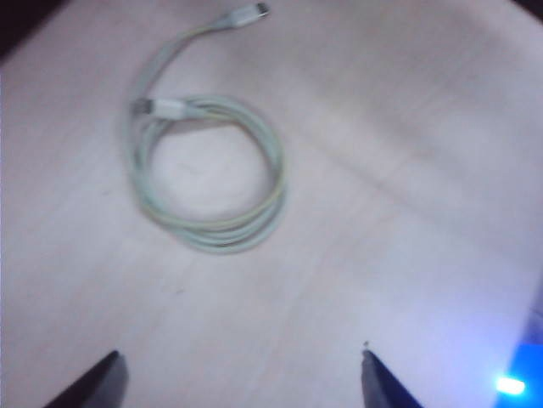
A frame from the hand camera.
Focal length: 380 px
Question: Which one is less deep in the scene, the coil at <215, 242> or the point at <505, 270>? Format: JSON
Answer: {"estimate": "coil at <215, 242>"}

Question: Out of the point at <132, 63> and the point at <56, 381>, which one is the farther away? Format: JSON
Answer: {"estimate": "point at <132, 63>"}

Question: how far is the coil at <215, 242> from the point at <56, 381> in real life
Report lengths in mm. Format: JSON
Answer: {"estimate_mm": 92}

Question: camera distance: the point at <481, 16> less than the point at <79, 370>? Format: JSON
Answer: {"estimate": false}

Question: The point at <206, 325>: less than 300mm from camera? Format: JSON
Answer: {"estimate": true}

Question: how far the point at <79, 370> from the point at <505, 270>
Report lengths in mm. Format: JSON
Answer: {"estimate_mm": 231}

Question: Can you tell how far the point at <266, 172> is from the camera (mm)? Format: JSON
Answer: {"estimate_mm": 209}

